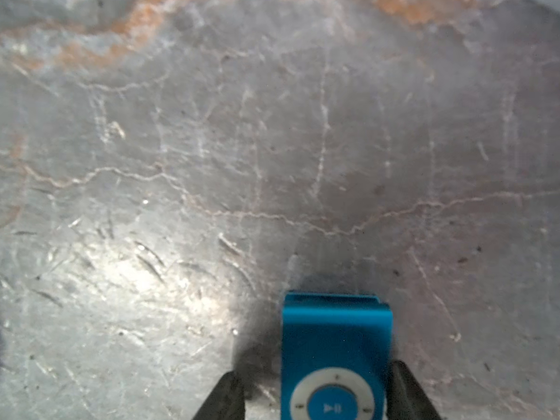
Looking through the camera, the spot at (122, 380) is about one hundred five millimetres away.
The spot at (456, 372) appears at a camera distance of ninety millimetres.
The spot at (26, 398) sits one hundred eleven millimetres from the camera.
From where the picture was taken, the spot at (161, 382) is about one hundred three millimetres away.
